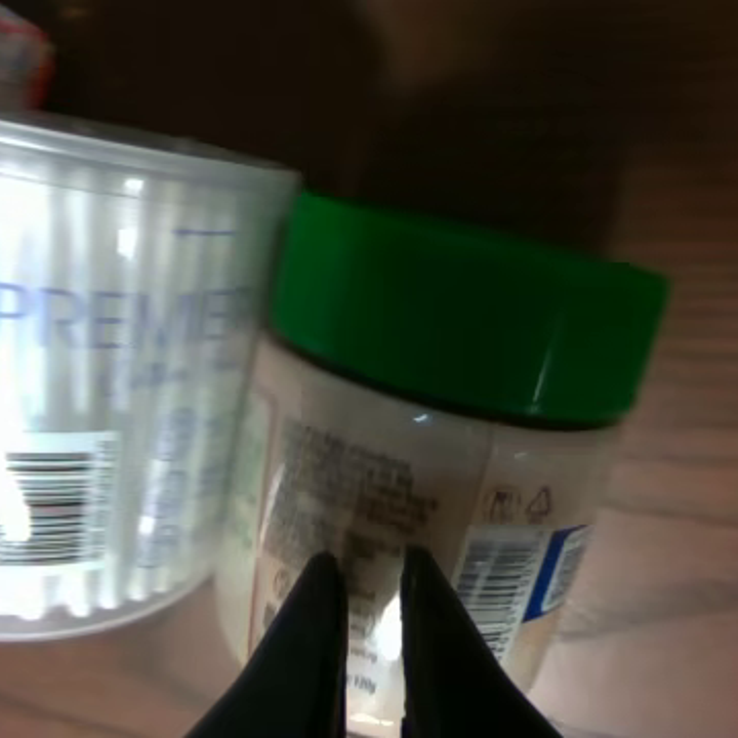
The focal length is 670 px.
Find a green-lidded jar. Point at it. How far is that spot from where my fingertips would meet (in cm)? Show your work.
Where the fingertips would meet: pixel (359, 610), depth ≈ 9.5 cm
Green-lidded jar: pixel (456, 347), depth ≈ 9.0 cm
Forward = object depth - fingertip depth = 9.0 - 9.5 = -0.5 cm
Right of the fingertips ≈ 1.3 cm
Down from the fingertips ≈ -3.7 cm
Straight-line distance = sqrt(forward^2 + right^2 + down^2) = sqrt((-0.5)^2 + 1.3^2 + (-3.7)^2) = 4.0 cm
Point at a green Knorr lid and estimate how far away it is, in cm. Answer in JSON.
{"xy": [497, 326], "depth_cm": 8.9}
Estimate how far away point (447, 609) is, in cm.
7.4
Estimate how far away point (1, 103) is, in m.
0.147
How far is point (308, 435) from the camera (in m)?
0.099
